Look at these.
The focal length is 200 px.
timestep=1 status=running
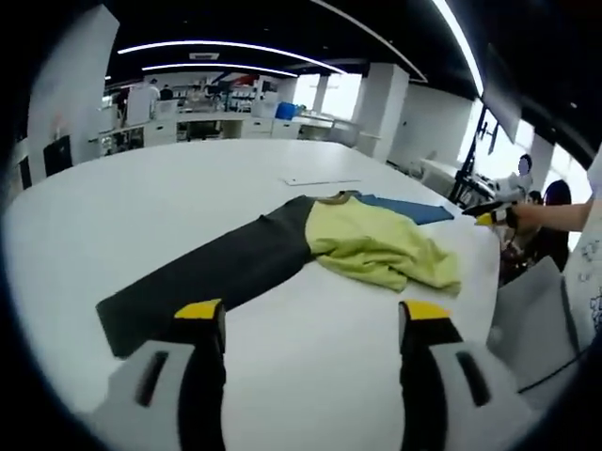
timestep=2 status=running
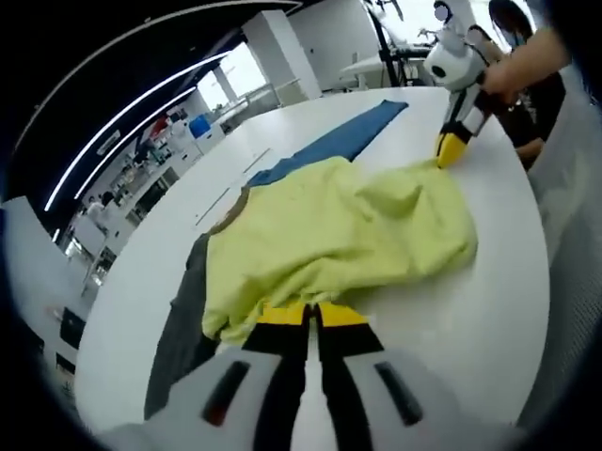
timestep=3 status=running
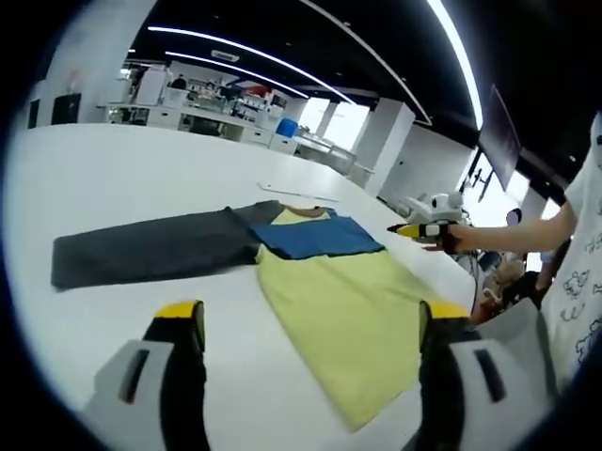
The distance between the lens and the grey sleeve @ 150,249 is 19.1 centimetres.
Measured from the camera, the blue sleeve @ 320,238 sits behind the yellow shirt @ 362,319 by 14.9 centimetres.
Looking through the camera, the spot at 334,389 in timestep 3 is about 14.2 centimetres away.
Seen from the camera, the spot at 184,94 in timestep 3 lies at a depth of 155.0 centimetres.
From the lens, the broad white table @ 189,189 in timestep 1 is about 41.2 centimetres away.
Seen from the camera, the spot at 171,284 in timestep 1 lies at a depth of 19.9 centimetres.
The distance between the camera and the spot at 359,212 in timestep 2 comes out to 18.1 centimetres.
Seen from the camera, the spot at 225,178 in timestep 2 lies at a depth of 49.9 centimetres.
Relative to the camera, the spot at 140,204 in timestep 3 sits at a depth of 24.6 centimetres.
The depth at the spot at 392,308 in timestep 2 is 14.8 centimetres.
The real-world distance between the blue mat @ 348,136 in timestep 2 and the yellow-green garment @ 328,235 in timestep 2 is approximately 27.4 centimetres.
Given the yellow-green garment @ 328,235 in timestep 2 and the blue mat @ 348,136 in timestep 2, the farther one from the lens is the blue mat.
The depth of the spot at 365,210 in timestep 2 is 17.4 centimetres.
